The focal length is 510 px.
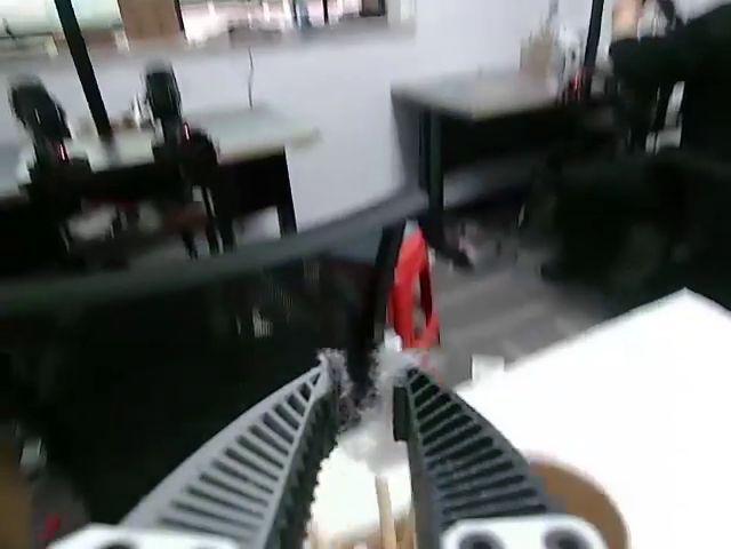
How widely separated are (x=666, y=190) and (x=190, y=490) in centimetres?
184.6

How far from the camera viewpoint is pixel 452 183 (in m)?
2.485

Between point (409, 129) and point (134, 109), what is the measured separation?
1.323 meters

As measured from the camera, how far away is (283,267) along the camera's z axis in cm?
47.0

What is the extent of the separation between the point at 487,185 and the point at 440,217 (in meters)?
0.334

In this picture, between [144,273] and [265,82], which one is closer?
[144,273]

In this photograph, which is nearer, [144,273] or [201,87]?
[144,273]

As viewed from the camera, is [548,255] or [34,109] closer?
[34,109]

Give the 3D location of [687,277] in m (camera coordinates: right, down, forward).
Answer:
(1.060, 0.001, 1.708)

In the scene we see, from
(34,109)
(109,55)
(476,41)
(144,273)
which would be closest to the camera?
(144,273)

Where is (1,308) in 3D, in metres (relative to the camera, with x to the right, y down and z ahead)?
(-0.277, 0.024, 0.394)

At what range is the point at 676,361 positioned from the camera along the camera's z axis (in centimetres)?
54.0

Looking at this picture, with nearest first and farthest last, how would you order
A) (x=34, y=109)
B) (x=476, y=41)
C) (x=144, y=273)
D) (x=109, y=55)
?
1. (x=144, y=273)
2. (x=34, y=109)
3. (x=109, y=55)
4. (x=476, y=41)

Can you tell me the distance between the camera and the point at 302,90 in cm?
208.0

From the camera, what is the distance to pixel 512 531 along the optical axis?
7.5 cm

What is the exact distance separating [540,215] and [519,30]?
862 mm

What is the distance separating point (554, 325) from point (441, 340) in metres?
0.414

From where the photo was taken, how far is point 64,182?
1.046 metres

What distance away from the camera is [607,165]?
5.844 ft

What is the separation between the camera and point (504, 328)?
1.890 m

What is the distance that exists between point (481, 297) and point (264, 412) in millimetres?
2029

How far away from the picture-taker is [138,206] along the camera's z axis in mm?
1259

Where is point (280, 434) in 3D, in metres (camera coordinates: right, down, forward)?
(-0.016, 0.030, 0.100)
